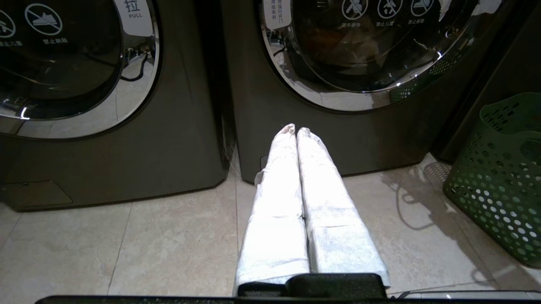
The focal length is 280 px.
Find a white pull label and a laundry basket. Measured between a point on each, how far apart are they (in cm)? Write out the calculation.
White pull label: pixel (134, 13), depth ≈ 52.3 cm
Laundry basket: pixel (493, 183), depth ≈ 72.2 cm
Offset in the image plane ≈ 91.1 cm
Depth offset = 72.2 - 52.3 = 19.9 cm
Distance = √(offset in the image plane² + depth offset²) = √(91.1² + 19.9²) = 93.2 cm
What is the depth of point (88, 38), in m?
0.55
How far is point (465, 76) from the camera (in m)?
0.75
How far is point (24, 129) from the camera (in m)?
0.64
